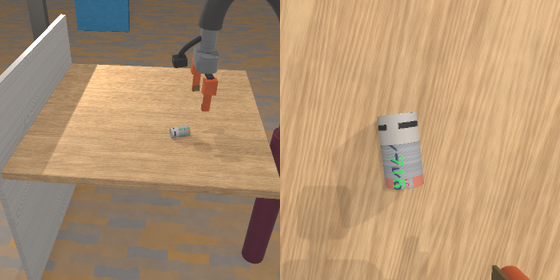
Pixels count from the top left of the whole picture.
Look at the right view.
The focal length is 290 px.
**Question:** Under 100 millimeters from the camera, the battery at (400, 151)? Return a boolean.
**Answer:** False

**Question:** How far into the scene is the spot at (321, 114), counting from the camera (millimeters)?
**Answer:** Approx. 249 millimeters.

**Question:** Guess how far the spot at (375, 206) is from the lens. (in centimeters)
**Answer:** Approx. 26.4 centimeters.

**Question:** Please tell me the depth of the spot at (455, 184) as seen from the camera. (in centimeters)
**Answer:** Approx. 27.9 centimeters.

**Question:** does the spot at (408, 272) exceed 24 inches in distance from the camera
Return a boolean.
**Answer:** False

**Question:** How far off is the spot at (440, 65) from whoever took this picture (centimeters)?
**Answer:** Approx. 27.0 centimeters.

